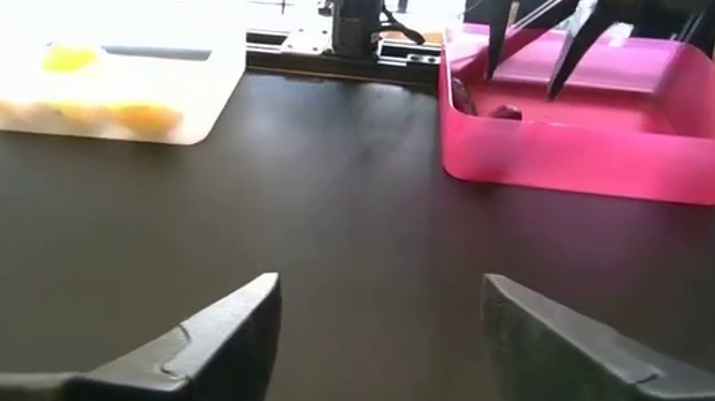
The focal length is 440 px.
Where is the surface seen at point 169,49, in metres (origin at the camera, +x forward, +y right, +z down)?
(0.532, -0.230, -0.184)

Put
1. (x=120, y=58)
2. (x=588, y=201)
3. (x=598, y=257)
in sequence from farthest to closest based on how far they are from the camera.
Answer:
(x=120, y=58) > (x=588, y=201) > (x=598, y=257)

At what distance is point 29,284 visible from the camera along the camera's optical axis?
0.275 meters

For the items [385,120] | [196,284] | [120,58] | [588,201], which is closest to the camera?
[196,284]

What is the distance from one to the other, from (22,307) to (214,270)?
4.65 inches

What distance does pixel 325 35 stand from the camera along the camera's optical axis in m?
0.550

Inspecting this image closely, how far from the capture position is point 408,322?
0.893ft

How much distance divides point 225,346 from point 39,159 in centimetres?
40.4

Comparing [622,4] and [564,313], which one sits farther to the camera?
[622,4]

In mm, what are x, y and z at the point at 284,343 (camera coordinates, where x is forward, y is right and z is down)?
(255, -44, 85)

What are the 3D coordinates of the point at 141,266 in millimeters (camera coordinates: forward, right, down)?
(291, -148, 45)

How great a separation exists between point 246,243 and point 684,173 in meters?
0.342

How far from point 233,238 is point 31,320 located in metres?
0.132

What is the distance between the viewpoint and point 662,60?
47.2 centimetres

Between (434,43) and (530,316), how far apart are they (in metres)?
0.494

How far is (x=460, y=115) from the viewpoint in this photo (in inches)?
13.42

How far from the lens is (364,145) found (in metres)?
0.417

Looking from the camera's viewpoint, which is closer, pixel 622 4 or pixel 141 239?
pixel 141 239

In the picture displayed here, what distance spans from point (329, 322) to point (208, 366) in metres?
0.213

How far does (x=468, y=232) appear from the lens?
0.336m

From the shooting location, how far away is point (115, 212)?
330 mm

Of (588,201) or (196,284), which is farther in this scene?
(588,201)

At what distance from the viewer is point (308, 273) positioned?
0.973 ft
